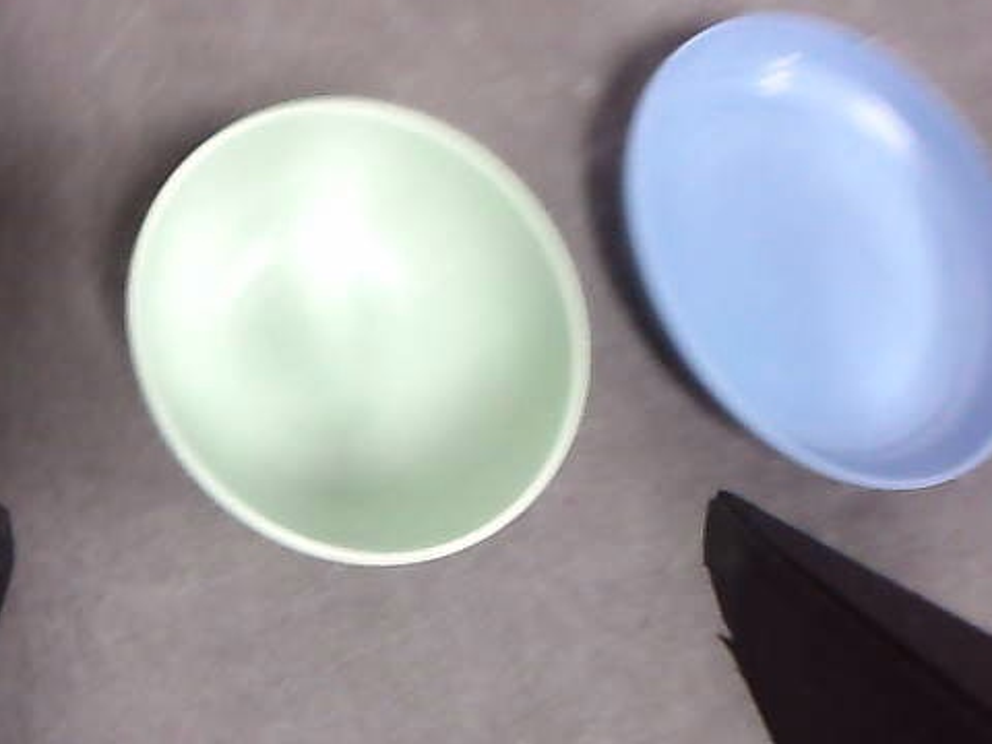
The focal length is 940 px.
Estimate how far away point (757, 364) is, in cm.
36.6
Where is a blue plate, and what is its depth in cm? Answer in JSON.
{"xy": [817, 209], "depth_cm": 40.3}
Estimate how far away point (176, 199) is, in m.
0.258
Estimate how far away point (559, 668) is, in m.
0.311
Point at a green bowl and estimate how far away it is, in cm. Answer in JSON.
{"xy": [358, 333], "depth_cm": 31.3}
